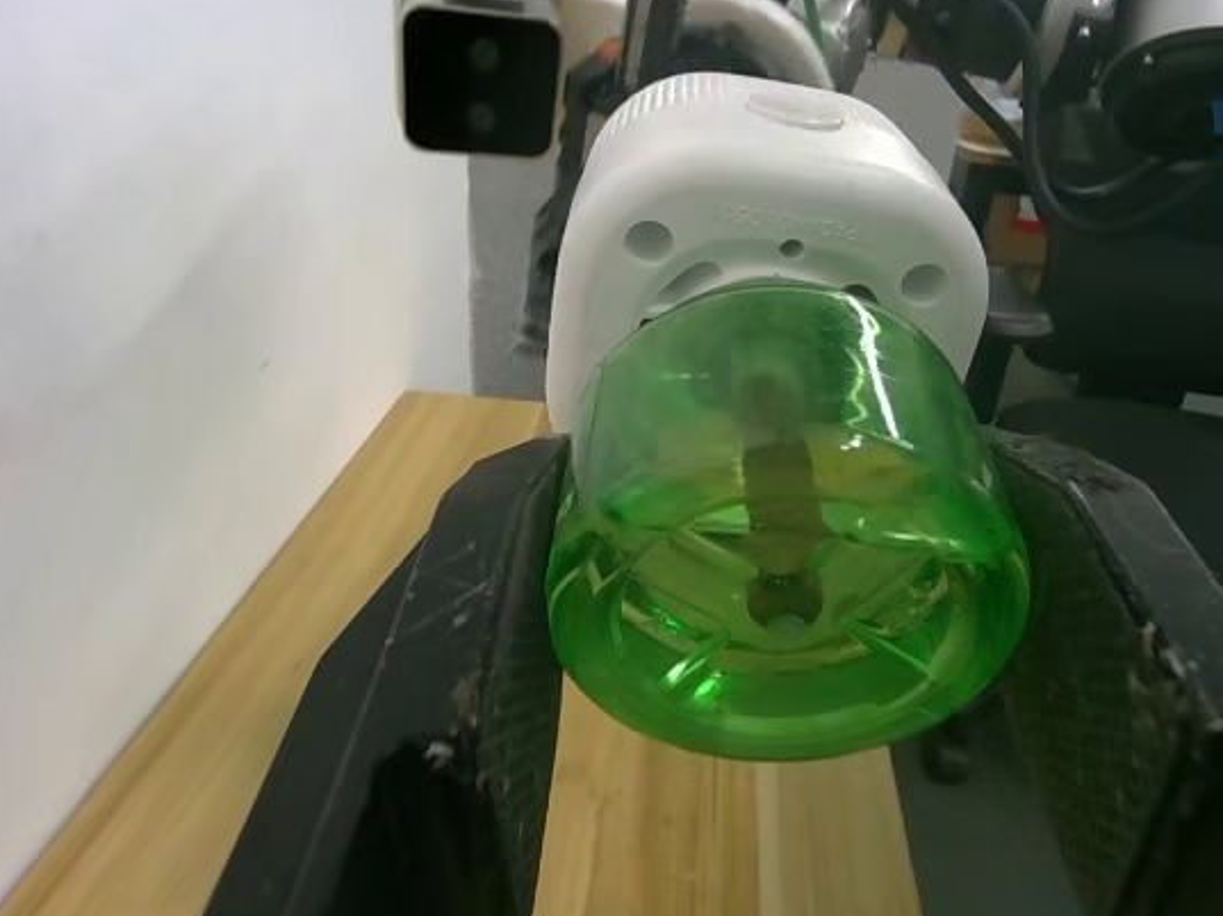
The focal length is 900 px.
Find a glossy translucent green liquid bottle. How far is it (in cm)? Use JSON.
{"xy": [789, 577], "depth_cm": 7.7}
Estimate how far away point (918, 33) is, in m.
0.298
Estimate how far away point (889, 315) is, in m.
0.092
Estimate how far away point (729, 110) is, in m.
0.113
